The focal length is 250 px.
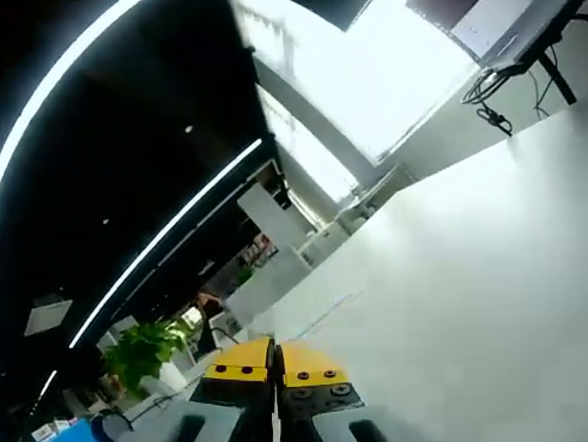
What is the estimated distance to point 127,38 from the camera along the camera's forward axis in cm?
126.5

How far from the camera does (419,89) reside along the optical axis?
1.12 meters

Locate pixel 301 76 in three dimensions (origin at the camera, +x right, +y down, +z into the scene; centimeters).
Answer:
(7.1, -128.5, 199.4)

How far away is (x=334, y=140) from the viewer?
2466 millimetres

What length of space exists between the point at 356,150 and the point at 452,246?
6.863 ft

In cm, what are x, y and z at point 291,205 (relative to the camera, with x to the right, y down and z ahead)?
(-5.7, -38.5, 630.3)

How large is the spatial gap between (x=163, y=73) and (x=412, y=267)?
2.48 m

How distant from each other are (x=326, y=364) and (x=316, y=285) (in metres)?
0.68

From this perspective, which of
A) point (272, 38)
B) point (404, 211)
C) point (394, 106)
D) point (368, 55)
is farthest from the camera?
point (272, 38)

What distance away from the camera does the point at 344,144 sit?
2341mm

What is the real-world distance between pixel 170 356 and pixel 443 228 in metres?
0.92

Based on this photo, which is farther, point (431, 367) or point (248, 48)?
point (248, 48)

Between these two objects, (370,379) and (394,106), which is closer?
(370,379)

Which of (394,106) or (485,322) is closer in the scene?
(485,322)

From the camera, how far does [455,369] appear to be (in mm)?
130

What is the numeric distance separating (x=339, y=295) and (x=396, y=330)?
26.6cm

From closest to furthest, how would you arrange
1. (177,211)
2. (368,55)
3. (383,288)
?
(383,288)
(368,55)
(177,211)

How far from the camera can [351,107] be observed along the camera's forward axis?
5.932 ft

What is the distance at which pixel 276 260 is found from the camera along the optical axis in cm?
121.6

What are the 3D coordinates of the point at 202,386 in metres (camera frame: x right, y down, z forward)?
(-0.029, 0.054, 0.067)

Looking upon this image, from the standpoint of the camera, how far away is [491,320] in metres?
0.14

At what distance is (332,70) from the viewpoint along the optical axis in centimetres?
160.6

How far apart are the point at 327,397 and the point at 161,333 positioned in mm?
942
